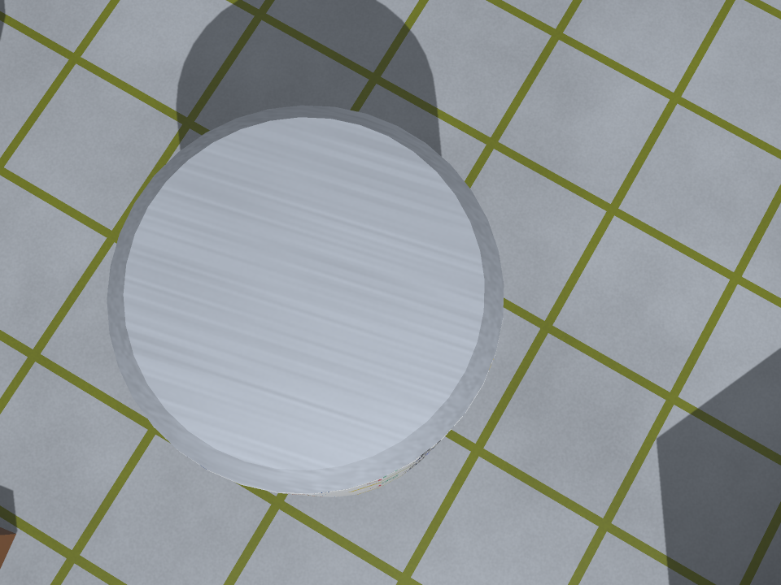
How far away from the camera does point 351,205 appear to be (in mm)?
192

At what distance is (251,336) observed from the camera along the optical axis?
186mm

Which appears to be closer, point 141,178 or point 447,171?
point 447,171

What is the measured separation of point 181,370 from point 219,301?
1.4 centimetres

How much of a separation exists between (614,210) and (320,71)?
98mm

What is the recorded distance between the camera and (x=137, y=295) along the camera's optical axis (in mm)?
188

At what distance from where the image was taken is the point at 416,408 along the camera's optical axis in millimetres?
184

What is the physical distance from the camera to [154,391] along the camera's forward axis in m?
0.184

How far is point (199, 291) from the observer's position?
18.8cm

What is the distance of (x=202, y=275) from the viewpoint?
189mm

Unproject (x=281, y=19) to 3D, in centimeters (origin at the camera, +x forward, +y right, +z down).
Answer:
(31.8, -3.3, -8.4)

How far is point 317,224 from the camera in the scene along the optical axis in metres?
0.191

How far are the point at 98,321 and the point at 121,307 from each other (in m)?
0.116

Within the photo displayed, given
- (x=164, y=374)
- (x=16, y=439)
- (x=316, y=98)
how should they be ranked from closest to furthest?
(x=164, y=374) → (x=16, y=439) → (x=316, y=98)

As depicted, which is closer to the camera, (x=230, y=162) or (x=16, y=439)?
(x=230, y=162)

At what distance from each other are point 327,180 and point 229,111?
0.129 m

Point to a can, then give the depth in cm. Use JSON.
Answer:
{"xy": [306, 301], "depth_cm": 18.8}

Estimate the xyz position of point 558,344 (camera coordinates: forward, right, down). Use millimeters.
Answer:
(298, 49, 15)
